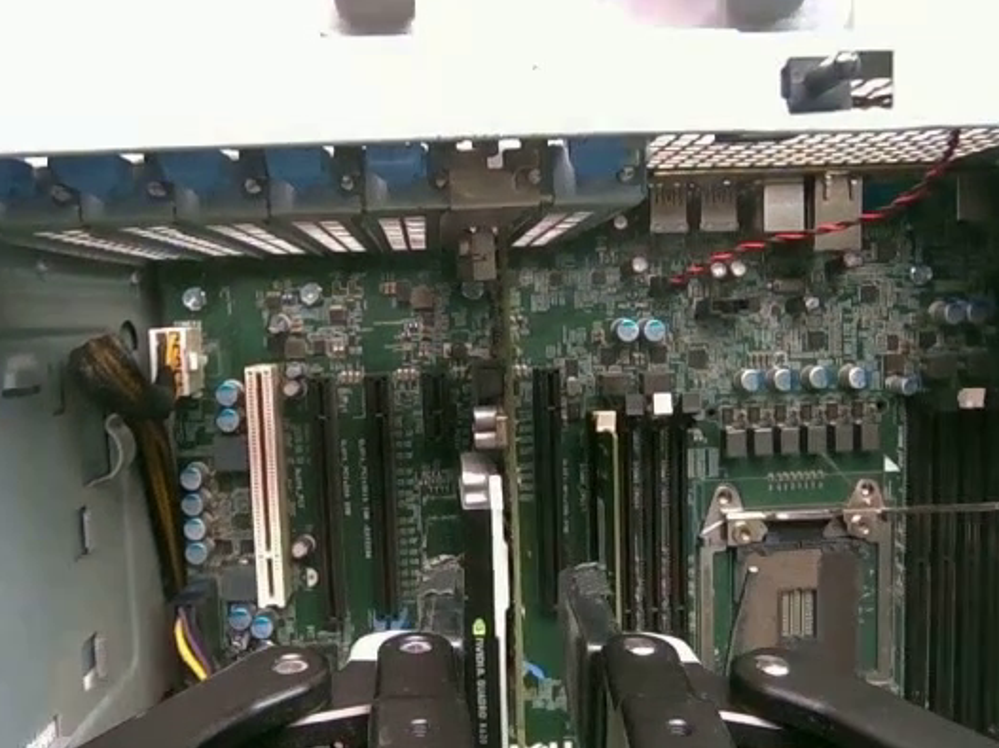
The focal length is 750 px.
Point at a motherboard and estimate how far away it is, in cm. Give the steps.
Pixel: (651, 400)
Opposite edges: (185, 557), (936, 427)
Size in pixels = sqrt((936 - 185)^2 + (557 - 427)^2) = 762 px
Physical size ≈ 28.5 cm
Depth = focal length * physical size / size in pixels = 750 * 28.5 / 762 = 28.1 cm
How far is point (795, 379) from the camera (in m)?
0.280
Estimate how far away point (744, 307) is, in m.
0.268
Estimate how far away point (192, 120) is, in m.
0.120
